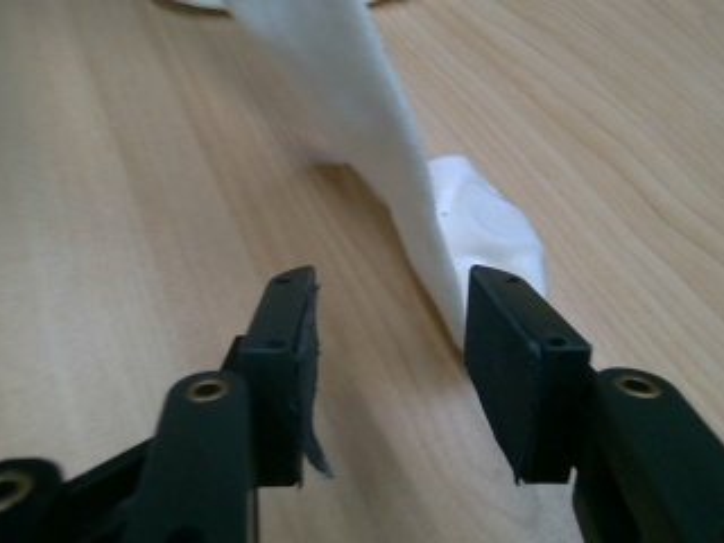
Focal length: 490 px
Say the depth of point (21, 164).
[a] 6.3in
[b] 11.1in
[a]
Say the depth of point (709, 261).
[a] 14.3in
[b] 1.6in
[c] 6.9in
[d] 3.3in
[c]
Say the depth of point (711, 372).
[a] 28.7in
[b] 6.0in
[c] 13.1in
[b]
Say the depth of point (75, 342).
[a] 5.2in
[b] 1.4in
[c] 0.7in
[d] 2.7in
[a]
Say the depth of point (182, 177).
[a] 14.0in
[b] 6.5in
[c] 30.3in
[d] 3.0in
[b]
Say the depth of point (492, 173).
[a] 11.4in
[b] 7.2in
[b]
